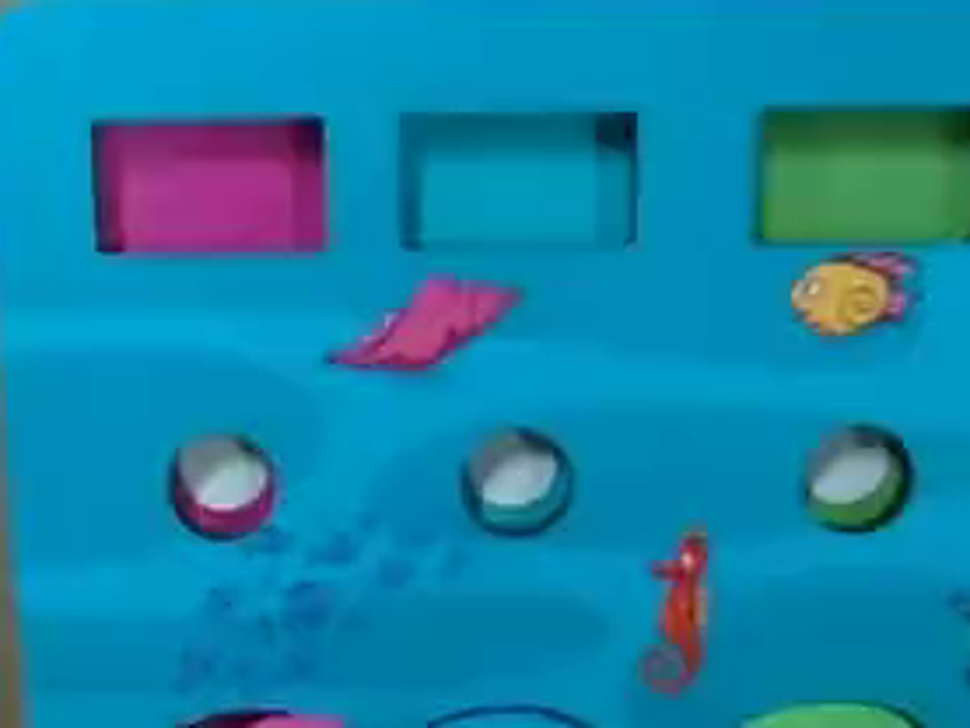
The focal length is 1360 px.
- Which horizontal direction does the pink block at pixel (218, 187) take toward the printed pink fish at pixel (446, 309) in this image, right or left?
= right
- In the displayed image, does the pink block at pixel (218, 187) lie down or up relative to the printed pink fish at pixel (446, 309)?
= up
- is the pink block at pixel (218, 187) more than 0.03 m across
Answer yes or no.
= no
